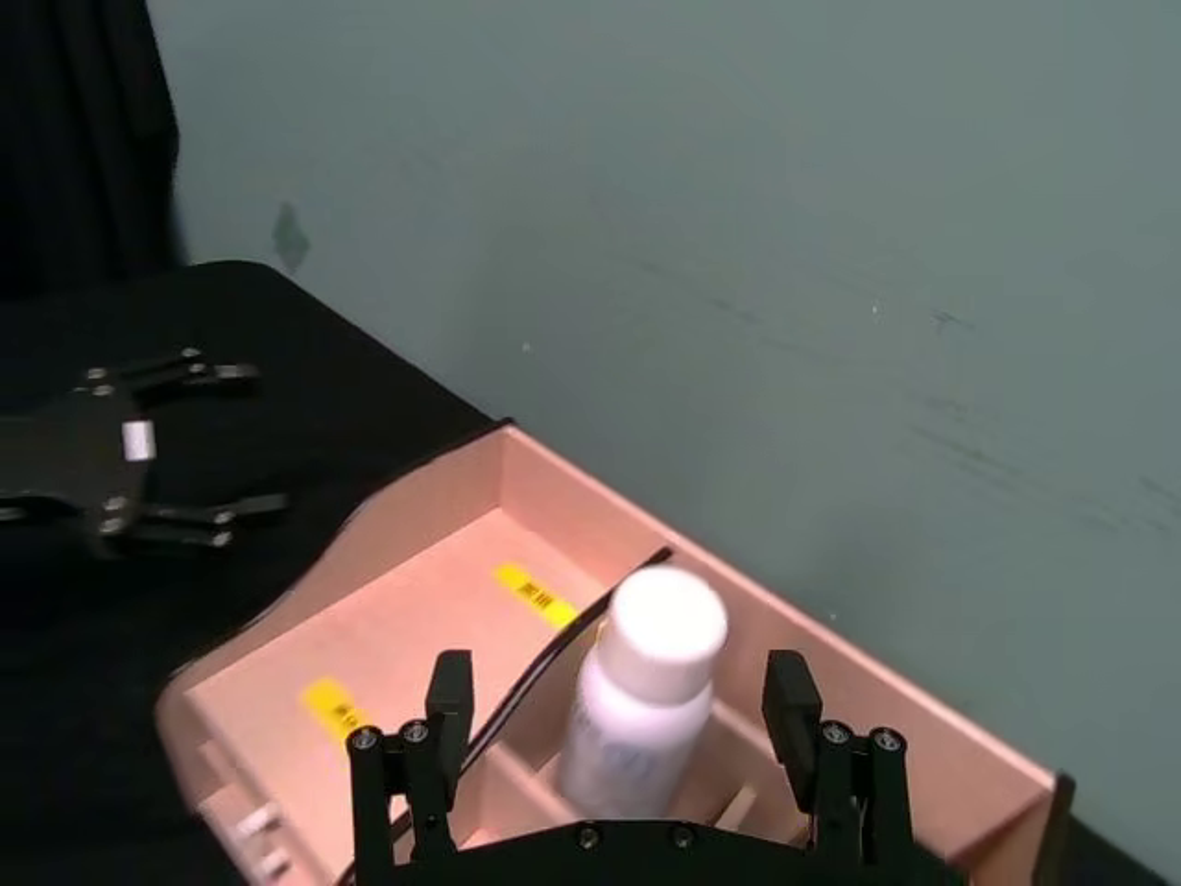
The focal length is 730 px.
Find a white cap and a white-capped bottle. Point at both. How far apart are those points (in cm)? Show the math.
White cap: at (661, 641), depth ~ 20.7 cm
White-capped bottle: at (646, 678), depth ~ 21.0 cm
Gap in the image plane ~ 1.2 cm
Depth gap = 21.0 - 20.7 = 0.3 cm
Total distance = sqrt(gap in the image plane**2 + depth gap**2) = sqrt(1.2**2 + 0.3**2) = 1.2 cm
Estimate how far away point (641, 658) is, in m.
0.208
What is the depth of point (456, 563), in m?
0.361
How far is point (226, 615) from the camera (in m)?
0.414
